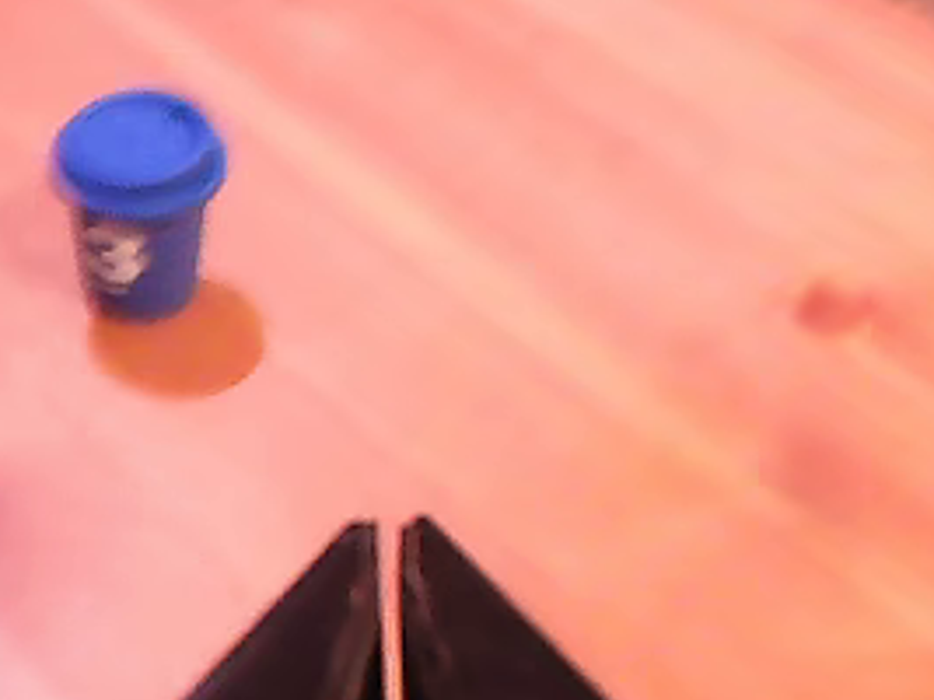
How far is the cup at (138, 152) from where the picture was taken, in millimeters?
319 mm.

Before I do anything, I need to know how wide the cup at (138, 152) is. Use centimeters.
3.0 cm.

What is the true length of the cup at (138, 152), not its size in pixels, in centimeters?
4.8 cm.

